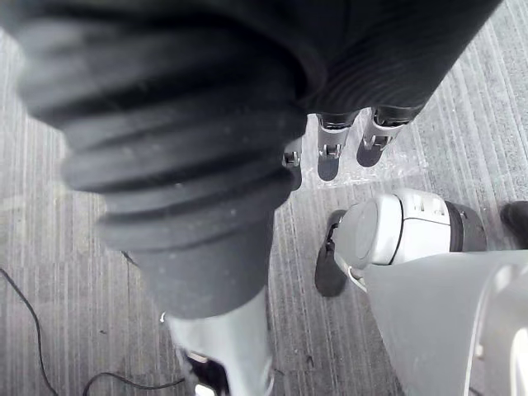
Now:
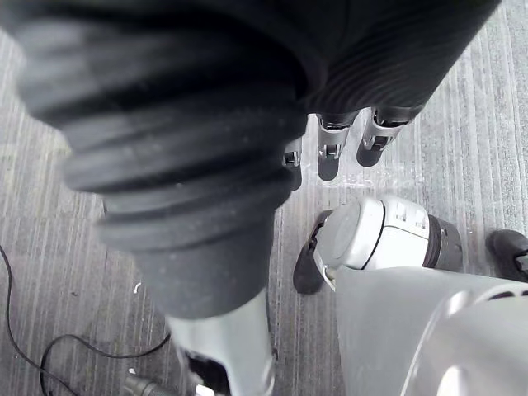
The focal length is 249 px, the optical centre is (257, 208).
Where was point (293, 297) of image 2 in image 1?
[318, 301]
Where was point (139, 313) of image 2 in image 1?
[169, 341]
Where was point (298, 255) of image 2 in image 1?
[316, 259]
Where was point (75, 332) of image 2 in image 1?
[110, 369]
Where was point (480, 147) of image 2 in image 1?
[478, 123]
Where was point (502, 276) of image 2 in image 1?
[523, 246]
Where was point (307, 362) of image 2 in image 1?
[343, 364]
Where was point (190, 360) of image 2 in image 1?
on the gripper
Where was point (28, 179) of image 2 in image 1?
[40, 226]
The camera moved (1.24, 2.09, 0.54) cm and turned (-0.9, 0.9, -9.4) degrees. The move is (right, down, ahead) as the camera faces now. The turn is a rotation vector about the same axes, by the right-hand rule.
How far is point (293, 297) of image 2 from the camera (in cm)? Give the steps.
In image 1: (318, 301)
Lens distortion: small
Without the rotation = (318, 301) rotated by (0.9, -0.9, 9.4) degrees = (298, 305)
Disparity in y = 305 - 297 = 8 px, too small to triangulate
Depth ≈ 55.5 cm
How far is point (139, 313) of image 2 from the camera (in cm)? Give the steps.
In image 1: (169, 341)
Lens distortion: small
Without the rotation = (169, 341) rotated by (0.9, -0.9, 9.4) degrees = (145, 320)
Disparity in y = 320 - 313 = 7 px, too small to triangulate
Depth ≈ 60.1 cm
